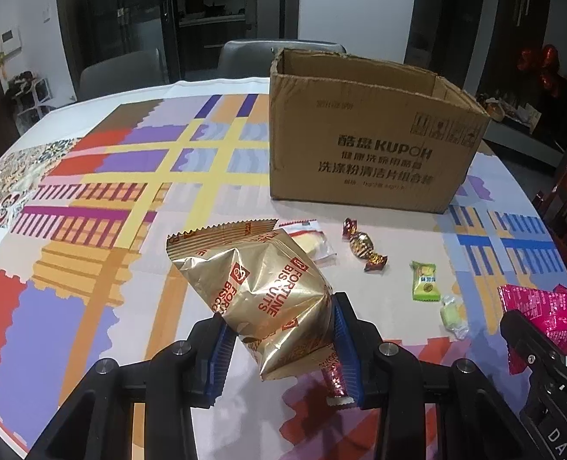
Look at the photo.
[INFO] camera distance the surface at <399, 37> minus the gold packet at pixel <261, 288>: 95 cm
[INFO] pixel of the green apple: No green apple visible
